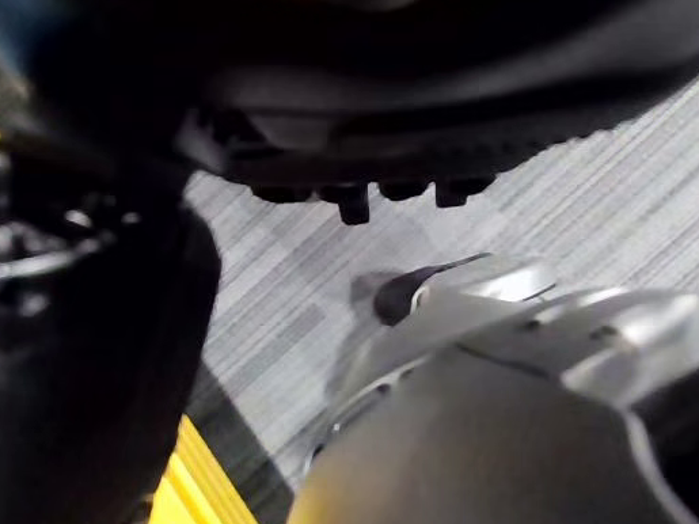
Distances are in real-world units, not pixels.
Between pixel [562, 379] and pixel [629, 274], what's the distance?
Approximately 0.566 m

Is it pixel [428, 516] or pixel [365, 425] that's closer to the camera?
Pixel [428, 516]

distance pixel [365, 425] and pixel [242, 412]
Approximately 0.550 m

Who's closer to the camera, pixel [242, 412] or pixel [612, 508]?
Pixel [612, 508]

